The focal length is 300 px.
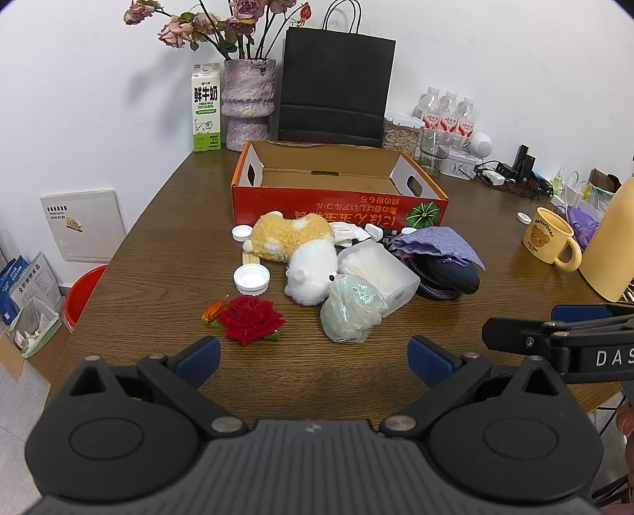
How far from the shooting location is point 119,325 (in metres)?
0.273

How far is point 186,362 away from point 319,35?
2.308ft

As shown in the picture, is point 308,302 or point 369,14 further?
point 369,14

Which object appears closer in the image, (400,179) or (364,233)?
(364,233)

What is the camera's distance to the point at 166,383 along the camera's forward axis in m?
0.075

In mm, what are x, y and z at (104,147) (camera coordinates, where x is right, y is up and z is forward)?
(-683, 385, 730)

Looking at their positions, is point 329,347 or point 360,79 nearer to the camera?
point 329,347

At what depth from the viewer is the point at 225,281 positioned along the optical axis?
0.345 m

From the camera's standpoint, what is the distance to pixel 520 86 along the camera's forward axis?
0.652m

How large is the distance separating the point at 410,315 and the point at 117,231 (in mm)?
1060

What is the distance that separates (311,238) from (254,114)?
1.492 feet

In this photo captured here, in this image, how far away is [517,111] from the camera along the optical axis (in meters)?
0.711

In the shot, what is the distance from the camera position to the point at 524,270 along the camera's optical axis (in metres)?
0.431

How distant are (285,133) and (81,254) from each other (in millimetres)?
1008

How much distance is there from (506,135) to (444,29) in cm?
41.4

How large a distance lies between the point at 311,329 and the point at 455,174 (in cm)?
66.2

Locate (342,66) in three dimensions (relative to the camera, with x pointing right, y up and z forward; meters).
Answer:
(0.065, 0.460, 0.572)

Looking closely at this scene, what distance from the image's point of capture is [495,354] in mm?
291

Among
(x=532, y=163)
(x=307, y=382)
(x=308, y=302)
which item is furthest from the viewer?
(x=532, y=163)

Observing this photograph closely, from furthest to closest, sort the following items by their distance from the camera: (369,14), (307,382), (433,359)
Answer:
(369,14)
(307,382)
(433,359)

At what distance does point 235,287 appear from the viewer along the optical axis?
33.9cm

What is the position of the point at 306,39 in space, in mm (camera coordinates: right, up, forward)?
(-17, 513, 531)

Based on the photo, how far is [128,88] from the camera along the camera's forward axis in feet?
2.062
